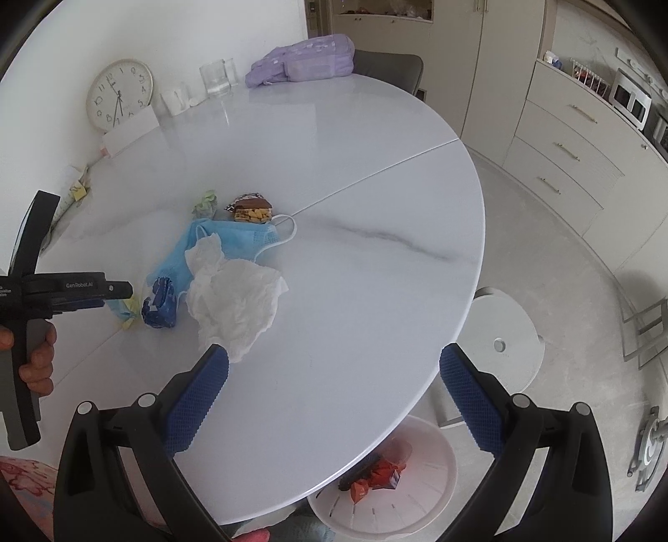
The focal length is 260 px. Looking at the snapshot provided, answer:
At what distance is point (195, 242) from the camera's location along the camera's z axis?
0.24 m

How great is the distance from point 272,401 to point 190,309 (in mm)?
113

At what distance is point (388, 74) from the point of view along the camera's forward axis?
1.843ft

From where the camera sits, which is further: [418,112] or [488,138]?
[488,138]

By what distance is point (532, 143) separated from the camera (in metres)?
1.12

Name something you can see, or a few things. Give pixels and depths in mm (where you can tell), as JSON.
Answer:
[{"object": "snack wrapper", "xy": [249, 209], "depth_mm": 273}, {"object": "round white clock", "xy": [120, 95]}]

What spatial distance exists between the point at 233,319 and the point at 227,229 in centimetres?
9.4

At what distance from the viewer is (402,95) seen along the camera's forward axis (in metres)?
0.50

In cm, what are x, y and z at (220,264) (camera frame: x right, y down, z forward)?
(-10.6, -1.0, 22.6)

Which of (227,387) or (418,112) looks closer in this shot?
(227,387)

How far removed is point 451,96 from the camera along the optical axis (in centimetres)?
141.0

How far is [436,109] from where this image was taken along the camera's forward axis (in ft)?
5.25

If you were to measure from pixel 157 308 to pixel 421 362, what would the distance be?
24.7 centimetres

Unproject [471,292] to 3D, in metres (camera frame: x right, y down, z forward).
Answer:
(0.138, 0.017, 0.229)

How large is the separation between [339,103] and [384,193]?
0.33 metres

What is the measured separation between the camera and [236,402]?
187mm

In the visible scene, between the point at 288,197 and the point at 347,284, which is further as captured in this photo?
the point at 288,197

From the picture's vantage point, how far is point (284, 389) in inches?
7.62
